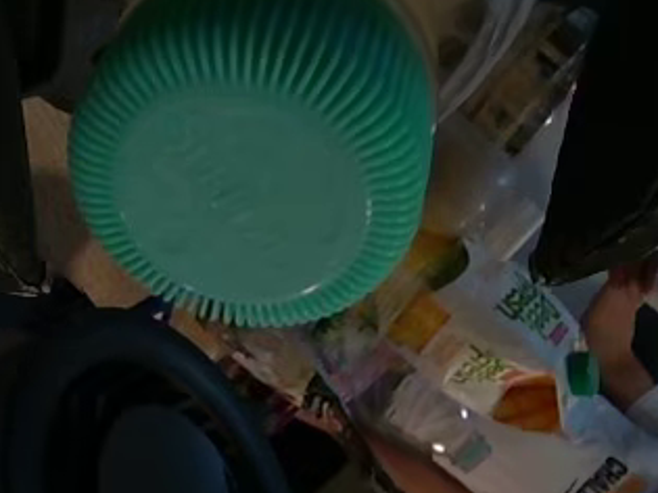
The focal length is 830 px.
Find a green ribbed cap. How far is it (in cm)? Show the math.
Position in the image: (251, 136)
Endpoints: (105, 59), (419, 216)
Size in the image = √((419 - 105)² + (216 - 59)²) = 351 px
Real size ≈ 3.8 cm
Distance = focal length · real size / size in the image = 830 · 3.8 / 351 = 9.0 cm
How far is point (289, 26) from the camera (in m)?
0.077
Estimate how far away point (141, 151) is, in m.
0.089
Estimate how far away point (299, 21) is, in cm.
7.7
